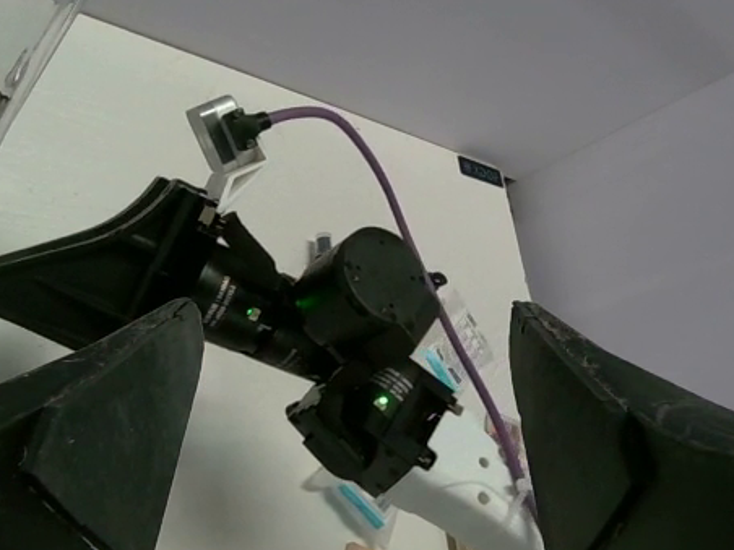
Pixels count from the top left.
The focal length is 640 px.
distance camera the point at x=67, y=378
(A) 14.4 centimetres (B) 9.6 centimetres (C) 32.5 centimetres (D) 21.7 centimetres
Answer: (B) 9.6 centimetres
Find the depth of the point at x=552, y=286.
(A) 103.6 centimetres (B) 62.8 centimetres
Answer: (A) 103.6 centimetres
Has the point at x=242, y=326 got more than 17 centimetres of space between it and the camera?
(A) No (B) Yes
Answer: (B) Yes
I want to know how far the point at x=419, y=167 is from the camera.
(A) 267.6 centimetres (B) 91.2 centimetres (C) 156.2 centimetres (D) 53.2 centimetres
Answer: (B) 91.2 centimetres
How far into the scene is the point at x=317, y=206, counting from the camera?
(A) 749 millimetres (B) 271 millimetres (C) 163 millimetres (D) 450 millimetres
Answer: (A) 749 millimetres
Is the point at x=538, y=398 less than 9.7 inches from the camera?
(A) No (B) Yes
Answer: (B) Yes
